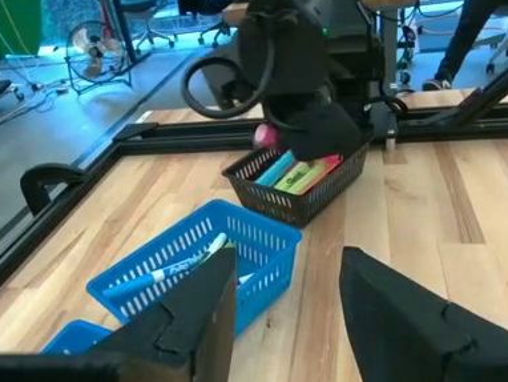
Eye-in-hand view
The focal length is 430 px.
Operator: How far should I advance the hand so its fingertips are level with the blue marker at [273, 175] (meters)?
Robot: 0.388m
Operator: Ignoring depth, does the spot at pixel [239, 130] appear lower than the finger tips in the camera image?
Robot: no
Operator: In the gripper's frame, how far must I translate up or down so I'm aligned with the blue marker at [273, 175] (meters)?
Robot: down 0.096m
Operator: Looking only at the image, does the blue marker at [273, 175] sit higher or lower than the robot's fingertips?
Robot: higher
